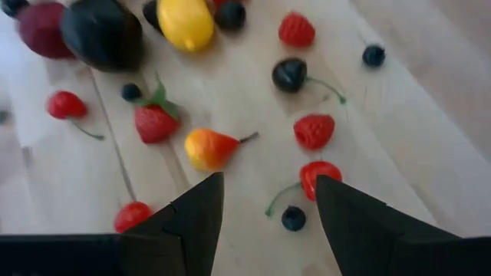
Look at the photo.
Using the camera's axis convention (x right, y down, z forward), give the vector in centimeters that goes from the gripper's fingertips to the red cherry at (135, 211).
[-8.6, 2.9, 5.7]
